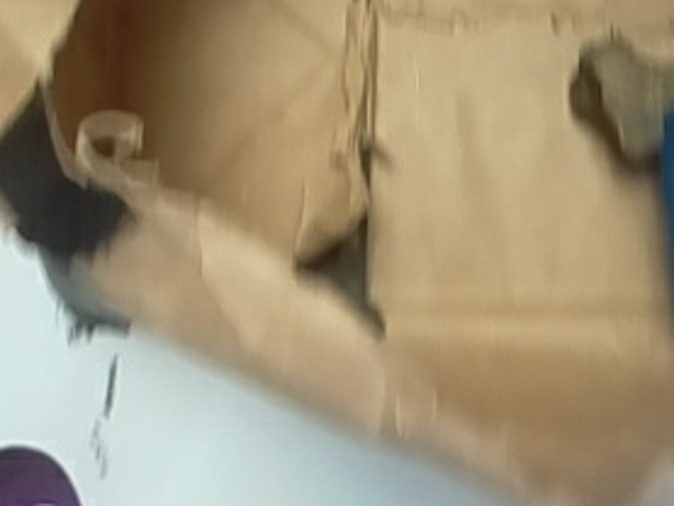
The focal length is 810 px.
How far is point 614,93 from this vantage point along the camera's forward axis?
0.227 m

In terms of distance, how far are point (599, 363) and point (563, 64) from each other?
96 mm

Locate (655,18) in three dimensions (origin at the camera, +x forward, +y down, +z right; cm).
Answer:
(25.3, -7.6, 10.4)

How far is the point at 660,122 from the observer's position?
0.223 m

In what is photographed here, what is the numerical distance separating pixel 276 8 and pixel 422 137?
64mm

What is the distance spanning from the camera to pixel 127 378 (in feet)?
0.865

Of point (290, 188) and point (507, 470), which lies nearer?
point (507, 470)

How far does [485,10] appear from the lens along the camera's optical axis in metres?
0.258

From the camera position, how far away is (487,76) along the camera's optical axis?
10.09 inches

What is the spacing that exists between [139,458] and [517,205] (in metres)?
0.145

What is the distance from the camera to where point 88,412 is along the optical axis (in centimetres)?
26.4

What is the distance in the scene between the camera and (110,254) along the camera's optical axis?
0.146 metres

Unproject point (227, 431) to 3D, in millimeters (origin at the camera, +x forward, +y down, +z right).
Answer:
(260, 57, -35)

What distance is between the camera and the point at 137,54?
26.6 centimetres

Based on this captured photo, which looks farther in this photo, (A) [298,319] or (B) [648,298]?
(B) [648,298]

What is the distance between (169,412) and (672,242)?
6.44 inches

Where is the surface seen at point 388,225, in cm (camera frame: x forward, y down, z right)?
(25.5, -0.9, 1.6)

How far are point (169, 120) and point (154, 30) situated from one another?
0.031 metres

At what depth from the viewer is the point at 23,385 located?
266 millimetres
